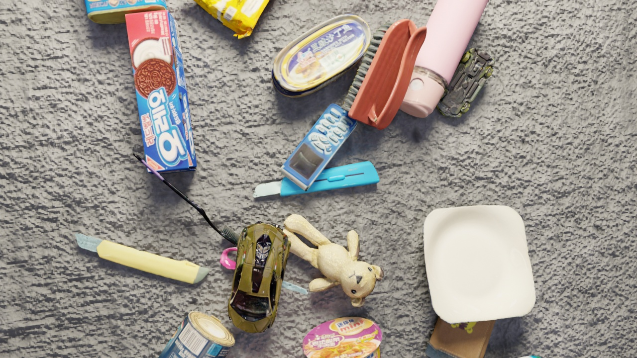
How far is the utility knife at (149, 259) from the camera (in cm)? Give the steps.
Edge pixels: (76, 242), (206, 275)
Real size across the line of sight ~ 18.3 cm
Size in pixels = sqrt((206 - 76)**2 + (275 - 242)**2) = 134 px
Focal length ~ 460 px
Depth = focal length * real size / size in pixels = 460 * 18.3 / 134 = 62.8 cm
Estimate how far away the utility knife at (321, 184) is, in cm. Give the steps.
Edge pixels: (253, 192), (377, 171)
Real size across the line of sight ~ 17.9 cm
Size in pixels = sqrt((377 - 253)**2 + (192 - 171)**2) = 126 px
Depth = focal length * real size / size in pixels = 460 * 17.9 / 126 = 65.3 cm
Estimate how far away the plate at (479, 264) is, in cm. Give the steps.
Edge pixels: (479, 205), (479, 321)
Real size across the line of sight ~ 17.0 cm
Size in pixels = 321 - 205 = 116 px
Depth = focal length * real size / size in pixels = 460 * 17.0 / 116 = 67.4 cm
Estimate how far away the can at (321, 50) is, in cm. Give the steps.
Edge pixels: (274, 87), (368, 25)
Real size across the line of sight ~ 15.6 cm
Size in pixels = sqrt((368 - 274)**2 + (87 - 25)**2) = 113 px
Depth = focal length * real size / size in pixels = 460 * 15.6 / 113 = 63.5 cm
